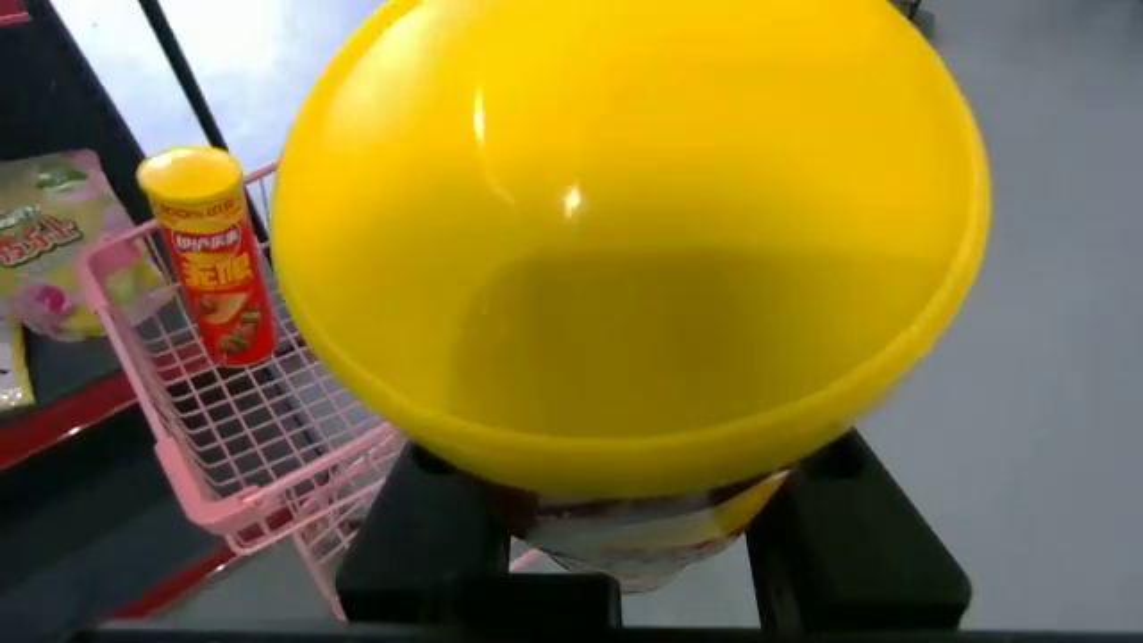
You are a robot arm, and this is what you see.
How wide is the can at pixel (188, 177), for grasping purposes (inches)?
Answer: 2.7 in
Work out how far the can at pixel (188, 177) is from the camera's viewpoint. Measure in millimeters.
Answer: 444 mm
